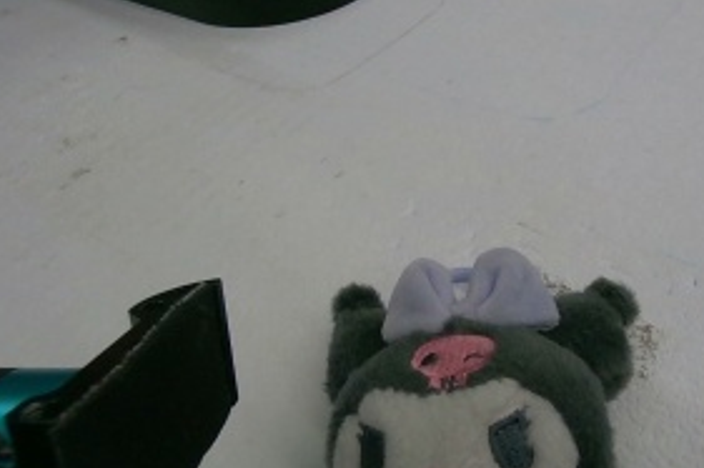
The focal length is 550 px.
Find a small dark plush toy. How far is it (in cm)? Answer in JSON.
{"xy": [477, 371], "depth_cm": 11.1}
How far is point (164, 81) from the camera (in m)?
0.309
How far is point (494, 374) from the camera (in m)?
0.109
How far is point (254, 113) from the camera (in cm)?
27.9
